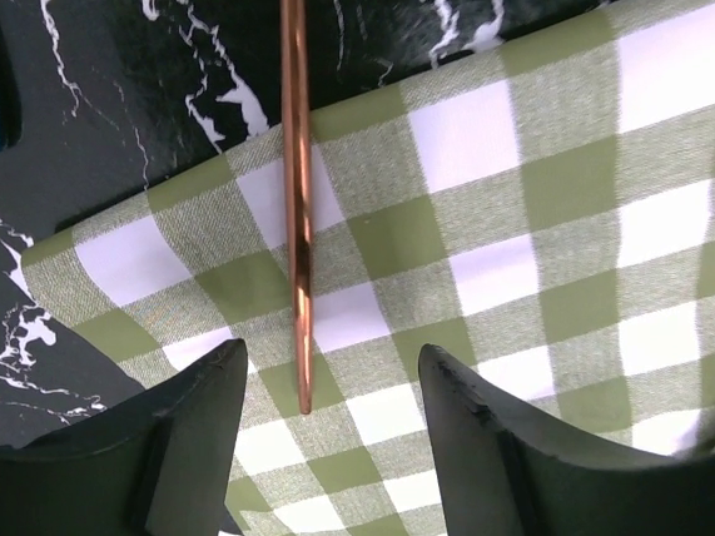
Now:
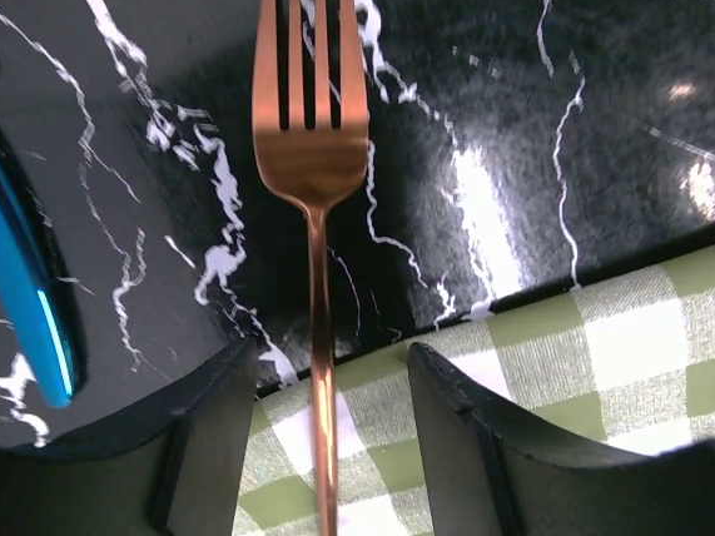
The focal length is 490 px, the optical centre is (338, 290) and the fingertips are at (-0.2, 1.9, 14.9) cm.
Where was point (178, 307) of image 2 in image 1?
[120, 22]
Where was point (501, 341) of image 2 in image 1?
[514, 69]
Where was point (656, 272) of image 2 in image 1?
out of view
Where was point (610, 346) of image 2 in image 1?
[641, 71]
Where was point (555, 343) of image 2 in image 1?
[579, 68]
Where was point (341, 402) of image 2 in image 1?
[317, 158]
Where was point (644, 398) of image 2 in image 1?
[668, 149]
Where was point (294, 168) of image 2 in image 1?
out of view
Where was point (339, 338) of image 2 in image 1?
[318, 73]
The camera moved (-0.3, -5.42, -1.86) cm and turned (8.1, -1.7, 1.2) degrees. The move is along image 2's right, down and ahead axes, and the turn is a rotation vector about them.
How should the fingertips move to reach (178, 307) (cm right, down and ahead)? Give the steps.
Same point in image 1: (120, 22)
Lens distortion: small
Without the rotation = (120, 22) rotated by (-8.1, 1.7, -1.2) degrees = (146, 113)
Parallax in y = 113 - 307 = -194 px
Pixels from centre = 113 - 290 = -177 px
Depth = (focal length * move down - pixels from centre * move ahead) / parallax = (490 * (-5.42) - (-177) * (-1.86)) / (-194) = (-2655.8 - 329.22) / (-194) = -2985.02 / (-194) = 15.4 cm
Right of the camera = (x - centre x) * depth / focal length = (178 - 338) * 15.4 / 490 = -5.0 cm
Down from the camera = (y - centre y) * depth / focal length = (307 - 290) * 15.4 / 490 = 0.5 cm
Offset = (right, down, depth) - fingertips = (-5.0, 0.5, 15.4) - (-0.2, 1.9, 14.9) = (-4.8, -1.4, 0.5) cm
If I closed now, would that point be between the fingertips? maybe
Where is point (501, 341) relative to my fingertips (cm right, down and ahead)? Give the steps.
Same point in image 1: (514, 69)
Lens distortion: small
Without the rotation = (514, 69) rotated by (-8.1, 1.7, -1.2) degrees = (517, 142)
Parallax in y = 142 - 341 = -199 px
Pixels from centre = 142 - 290 = -148 px
Depth = (focal length * move down - pixels from centre * move ahead) / parallax = (490 * (-5.42) - (-148) * (-1.86)) / (-199) = (-2655.8 - 275.28) / (-199) = -2931.08 / (-199) = 14.7 cm
Right of the camera = (x - centre x) * depth / focal length = (501 - 338) * 14.7 / 490 = 4.9 cm
Down from the camera = (y - centre y) * depth / focal length = (341 - 290) * 14.7 / 490 = 1.5 cm
Offset = (right, down, depth) - fingertips = (4.9, 1.5, 14.7) - (-0.2, 1.9, 14.9) = (5.1, -0.4, -0.2) cm
If I closed now, would that point be between the fingertips? no
